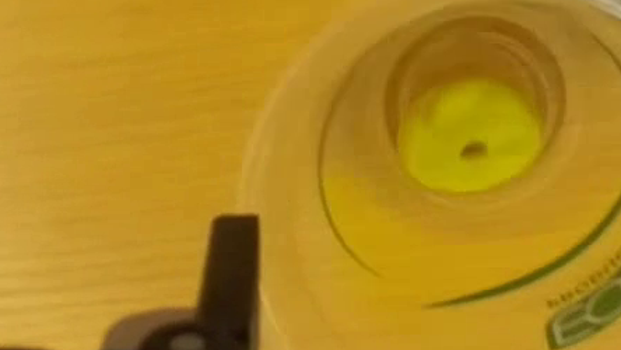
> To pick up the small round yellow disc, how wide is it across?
4.0 centimeters
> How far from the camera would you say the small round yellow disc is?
28.4 centimeters
